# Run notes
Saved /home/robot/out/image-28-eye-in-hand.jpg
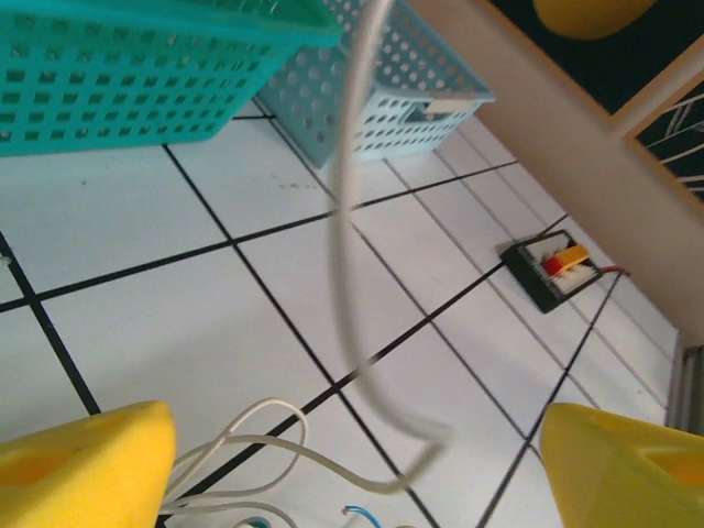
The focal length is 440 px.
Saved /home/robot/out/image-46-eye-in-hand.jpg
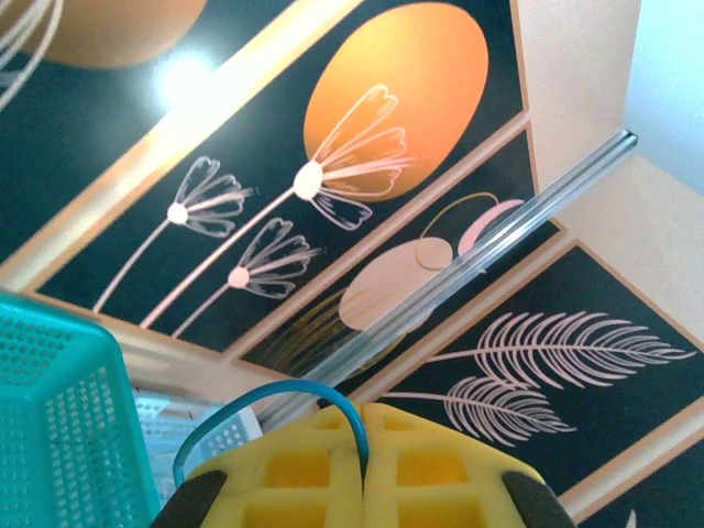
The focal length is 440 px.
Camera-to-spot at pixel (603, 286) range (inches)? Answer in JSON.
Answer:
{"estimate_in": 30.6}
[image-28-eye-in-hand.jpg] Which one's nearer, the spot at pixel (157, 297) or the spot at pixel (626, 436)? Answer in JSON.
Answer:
{"estimate": "spot at pixel (626, 436)"}
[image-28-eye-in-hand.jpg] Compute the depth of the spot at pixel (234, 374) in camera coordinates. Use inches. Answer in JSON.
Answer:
{"estimate_in": 7.9}
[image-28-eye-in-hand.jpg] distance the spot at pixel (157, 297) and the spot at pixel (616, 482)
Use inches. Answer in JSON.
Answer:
{"estimate_in": 7.5}
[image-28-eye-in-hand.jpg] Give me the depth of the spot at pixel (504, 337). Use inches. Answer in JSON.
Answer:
{"estimate_in": 13.2}
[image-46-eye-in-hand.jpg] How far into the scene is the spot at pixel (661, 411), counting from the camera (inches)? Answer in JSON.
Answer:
{"estimate_in": 26.6}
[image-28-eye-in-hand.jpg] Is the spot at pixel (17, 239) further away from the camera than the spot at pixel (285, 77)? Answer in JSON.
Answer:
{"estimate": false}
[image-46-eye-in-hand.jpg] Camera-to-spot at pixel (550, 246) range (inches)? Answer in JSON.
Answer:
{"estimate_in": 33.2}
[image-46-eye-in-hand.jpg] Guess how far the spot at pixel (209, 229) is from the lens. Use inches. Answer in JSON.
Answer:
{"estimate_in": 20.4}
